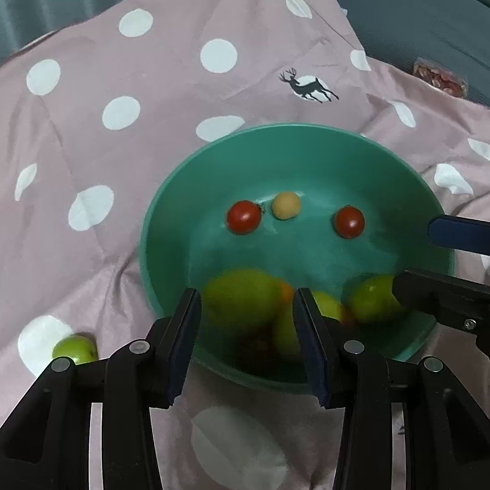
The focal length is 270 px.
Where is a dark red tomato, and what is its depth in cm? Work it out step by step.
Pixel: (244, 214)
Edge pixels: (226, 217), (261, 217)
Size in the image = 261 − 226 = 35 px
Real size ≈ 3.0 cm
Distance from the camera = focal length × real size / size in the image = 270 × 3.0 / 35 = 23.1 cm
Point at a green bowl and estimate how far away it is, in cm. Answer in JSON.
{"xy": [333, 167], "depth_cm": 23.7}
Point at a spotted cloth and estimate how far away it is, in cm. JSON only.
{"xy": [41, 182], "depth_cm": 32.1}
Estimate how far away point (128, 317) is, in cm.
18.7
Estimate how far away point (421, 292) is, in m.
0.09
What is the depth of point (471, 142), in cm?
36.7
